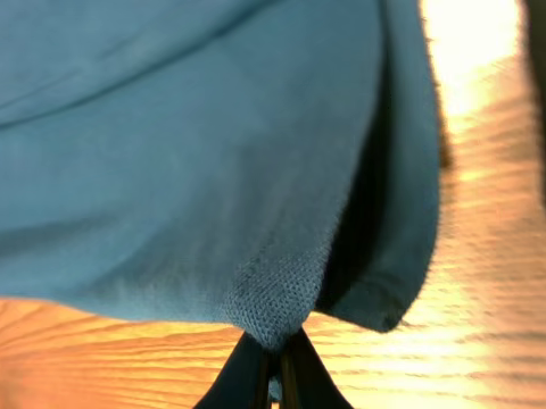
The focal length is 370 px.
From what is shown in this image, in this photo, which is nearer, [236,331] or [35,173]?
[236,331]

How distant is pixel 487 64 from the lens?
11.3 cm

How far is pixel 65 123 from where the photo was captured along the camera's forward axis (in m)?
0.227

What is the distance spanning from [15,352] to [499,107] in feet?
1.544

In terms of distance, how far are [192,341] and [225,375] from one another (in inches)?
6.90

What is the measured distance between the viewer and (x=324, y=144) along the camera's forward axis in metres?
0.147

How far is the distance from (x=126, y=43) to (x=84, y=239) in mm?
134

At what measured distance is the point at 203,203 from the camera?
0.187 m

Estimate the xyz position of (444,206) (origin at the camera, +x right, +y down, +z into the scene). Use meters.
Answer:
(0.061, 0.001, 0.131)

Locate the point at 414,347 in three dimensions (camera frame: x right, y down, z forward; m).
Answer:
(0.059, 0.059, 0.152)

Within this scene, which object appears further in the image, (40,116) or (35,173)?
(35,173)

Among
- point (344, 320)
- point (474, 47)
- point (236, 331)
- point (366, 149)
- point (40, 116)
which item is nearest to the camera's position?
point (474, 47)

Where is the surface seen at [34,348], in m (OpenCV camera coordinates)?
(-0.229, 0.139, 0.353)

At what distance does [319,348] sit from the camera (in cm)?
17.8

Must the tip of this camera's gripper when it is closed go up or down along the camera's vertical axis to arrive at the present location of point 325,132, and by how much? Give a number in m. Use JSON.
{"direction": "up", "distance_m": 0.063}

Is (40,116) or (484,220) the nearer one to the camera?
(484,220)

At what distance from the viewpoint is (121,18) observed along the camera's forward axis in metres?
0.176

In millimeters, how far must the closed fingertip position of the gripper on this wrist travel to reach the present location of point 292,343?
20

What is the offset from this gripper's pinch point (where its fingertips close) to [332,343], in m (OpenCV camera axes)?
(0.028, 0.031, 0.077)

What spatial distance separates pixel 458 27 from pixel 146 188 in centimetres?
16.5

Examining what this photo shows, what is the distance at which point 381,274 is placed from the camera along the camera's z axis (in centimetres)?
14.9

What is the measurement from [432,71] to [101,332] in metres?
0.279

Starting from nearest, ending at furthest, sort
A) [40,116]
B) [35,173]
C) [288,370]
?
1. [288,370]
2. [40,116]
3. [35,173]

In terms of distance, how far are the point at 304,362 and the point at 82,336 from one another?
0.952ft

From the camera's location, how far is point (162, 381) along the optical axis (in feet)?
0.836

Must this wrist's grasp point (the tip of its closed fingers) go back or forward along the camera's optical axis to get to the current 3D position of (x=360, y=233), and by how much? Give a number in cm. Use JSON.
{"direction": "forward", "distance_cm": 5.3}

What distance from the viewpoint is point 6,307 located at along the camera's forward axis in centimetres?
36.1
